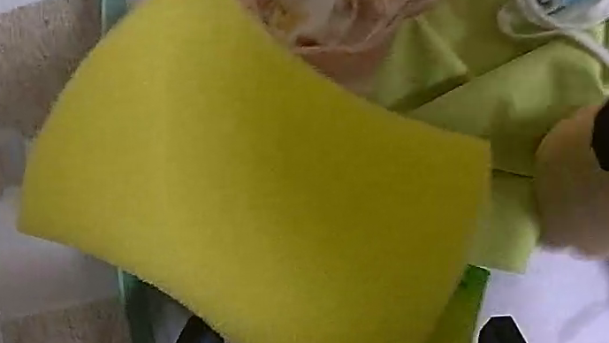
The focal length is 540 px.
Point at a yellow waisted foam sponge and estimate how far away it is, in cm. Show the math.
Position in the image: (307, 217)
Opposite edges: (186, 305), (330, 81)
Span in pixels = √((330 - 186)² + (305 - 81)²) = 266 px
Physical span ≈ 5.6 cm
Distance from the camera = focal length · physical span / span in pixels = 540 · 5.6 / 266 = 11.4 cm
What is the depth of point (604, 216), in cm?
14.3
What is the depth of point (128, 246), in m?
0.103
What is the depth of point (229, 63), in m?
0.114
